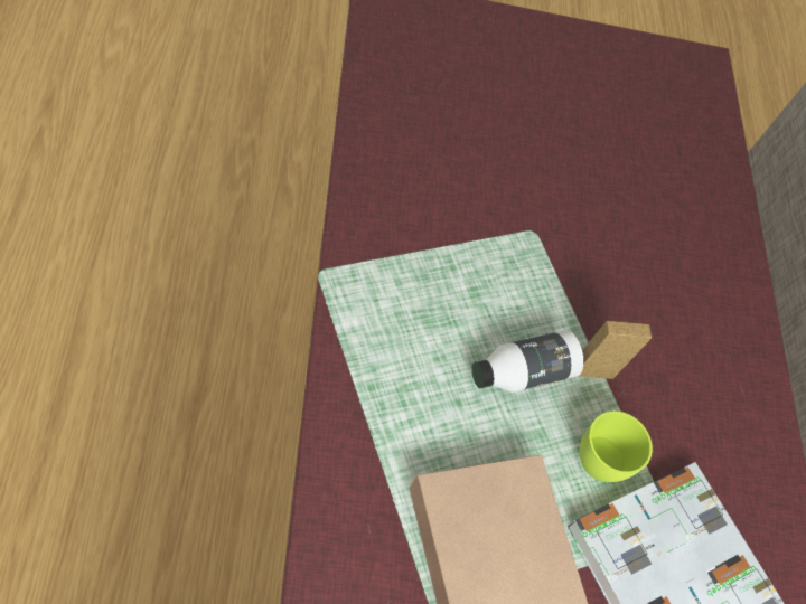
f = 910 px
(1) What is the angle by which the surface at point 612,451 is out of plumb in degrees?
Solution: 89
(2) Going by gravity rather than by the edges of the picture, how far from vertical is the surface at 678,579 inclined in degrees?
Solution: 90
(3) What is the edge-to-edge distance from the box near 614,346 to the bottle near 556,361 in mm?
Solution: 6
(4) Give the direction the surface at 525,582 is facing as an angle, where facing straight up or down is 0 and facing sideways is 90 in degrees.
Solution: 0
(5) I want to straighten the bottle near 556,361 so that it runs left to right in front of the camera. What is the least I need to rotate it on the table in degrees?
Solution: 19
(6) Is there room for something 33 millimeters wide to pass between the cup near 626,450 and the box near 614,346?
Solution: yep
